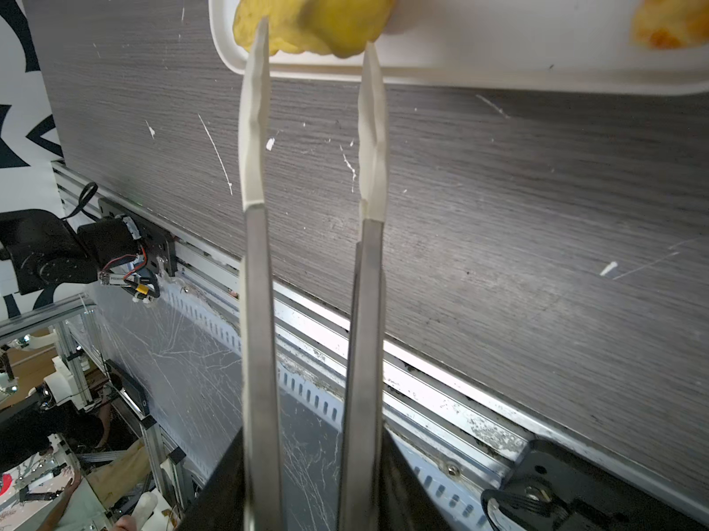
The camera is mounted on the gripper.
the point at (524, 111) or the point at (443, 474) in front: the point at (524, 111)
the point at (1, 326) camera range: 0.502 m
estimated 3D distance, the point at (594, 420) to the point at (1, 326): 0.899 m
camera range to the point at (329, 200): 0.234 m
